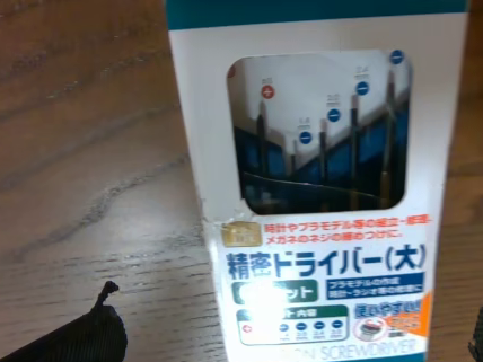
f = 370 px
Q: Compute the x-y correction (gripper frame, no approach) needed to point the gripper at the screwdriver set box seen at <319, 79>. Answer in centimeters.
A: right: 0.7, then up: 5.9
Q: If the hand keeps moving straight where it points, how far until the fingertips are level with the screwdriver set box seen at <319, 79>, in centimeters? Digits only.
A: 4.5
